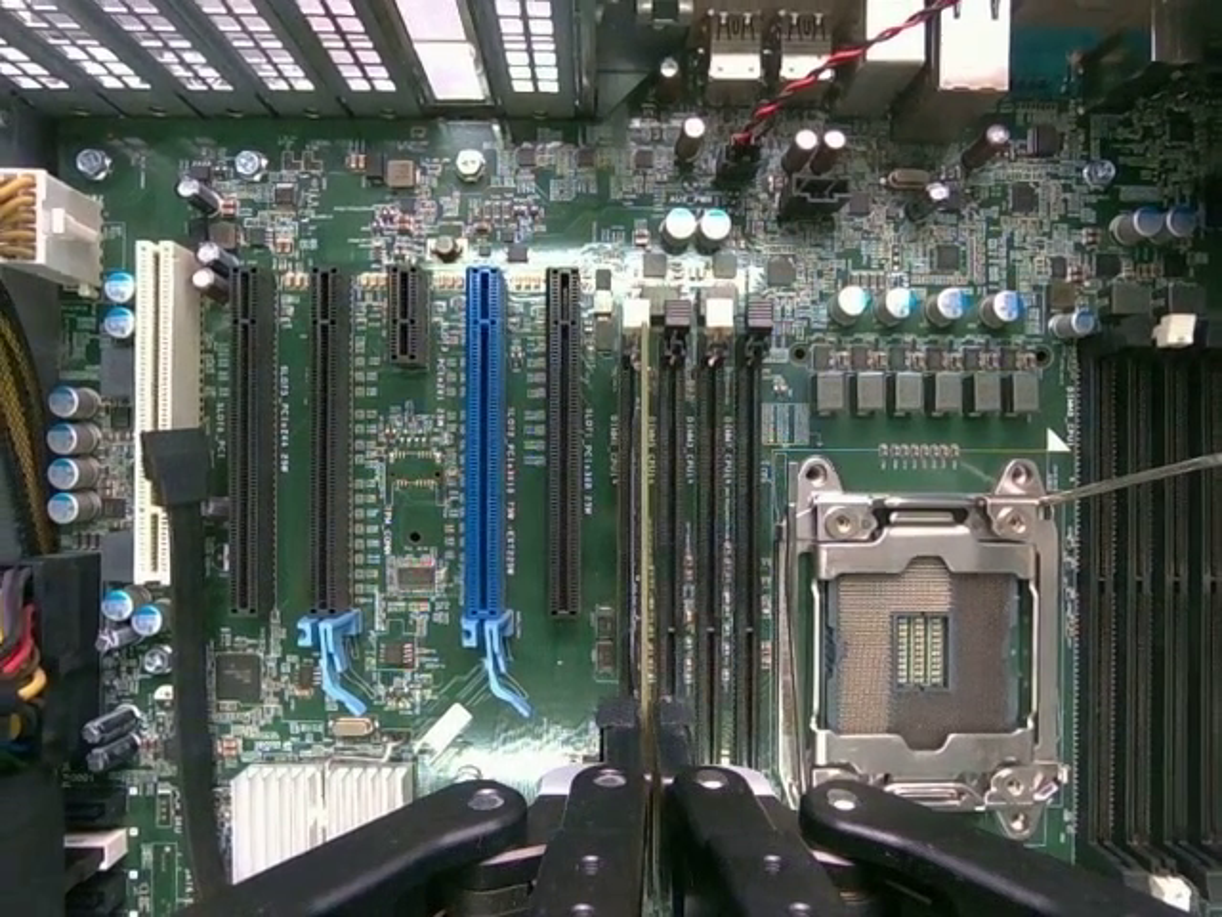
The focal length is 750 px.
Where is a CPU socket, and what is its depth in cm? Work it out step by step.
Location: (927, 593)
Opposite edges: (810, 651), (1058, 642)
Size in pixels = √((1058 − 810)² + (651 − 642)²) = 248 px
True size ≈ 6.9 cm
Depth = focal length × true size ÷ size in pixels = 750 × 6.9 ÷ 248 = 20.9 cm
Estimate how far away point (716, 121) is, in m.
0.201
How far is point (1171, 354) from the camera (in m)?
0.195
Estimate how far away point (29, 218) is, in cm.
17.4
